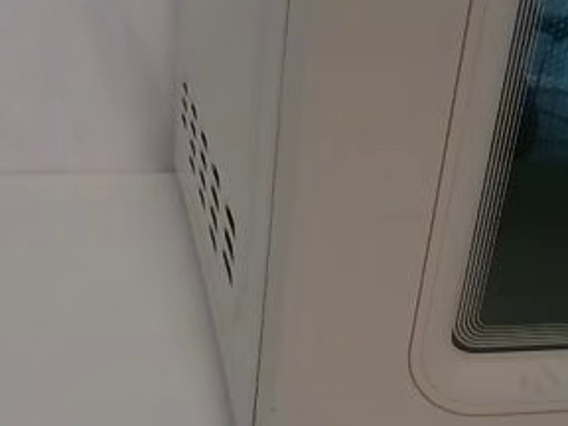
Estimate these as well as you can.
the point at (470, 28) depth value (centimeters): 19.2
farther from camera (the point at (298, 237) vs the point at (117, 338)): point at (117, 338)
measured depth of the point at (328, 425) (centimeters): 24.6
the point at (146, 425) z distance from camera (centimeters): 31.8
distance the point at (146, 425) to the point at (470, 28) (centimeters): 20.6
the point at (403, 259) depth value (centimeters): 22.2
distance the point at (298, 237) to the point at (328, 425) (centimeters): 6.8
